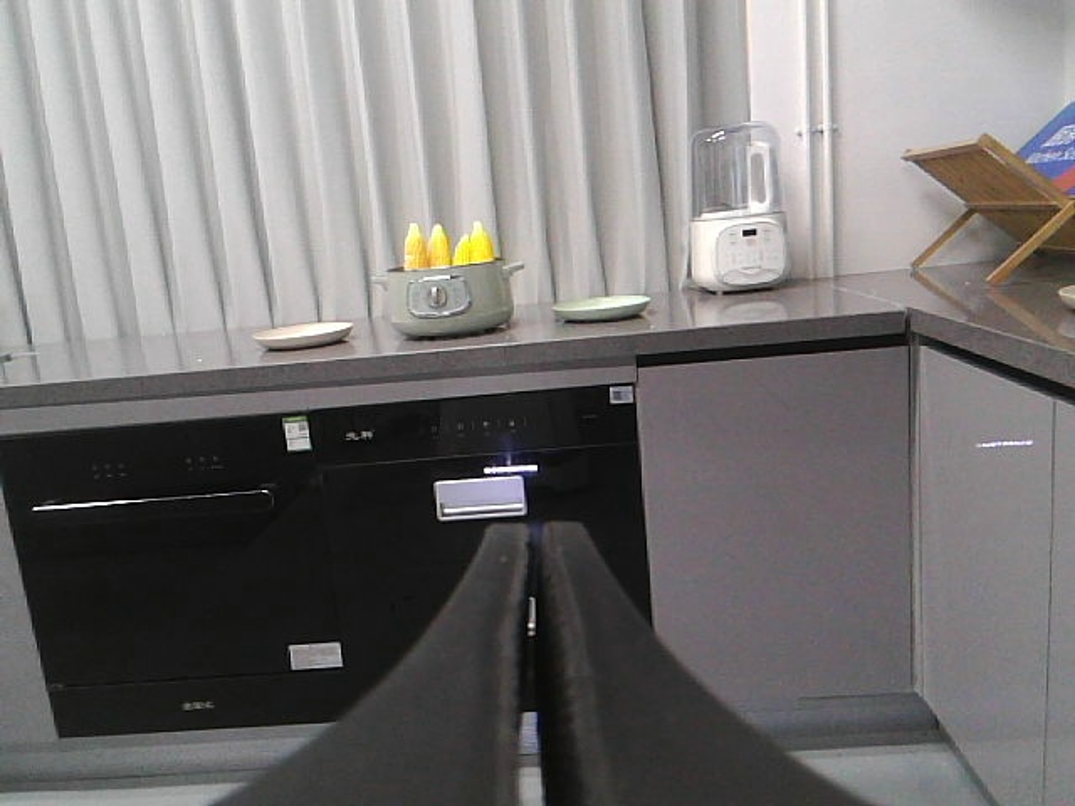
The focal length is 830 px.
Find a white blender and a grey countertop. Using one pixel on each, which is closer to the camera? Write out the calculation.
White blender: pixel (738, 209), depth ≈ 184.1 cm
Grey countertop: pixel (755, 316), depth ≈ 147.8 cm
Comparison: 147.8 < 184.1
Answer: grey countertop
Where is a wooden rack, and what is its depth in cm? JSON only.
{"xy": [990, 198], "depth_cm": 173.3}
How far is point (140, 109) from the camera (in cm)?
203.8
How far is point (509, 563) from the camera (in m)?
0.10
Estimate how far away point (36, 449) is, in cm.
152.6
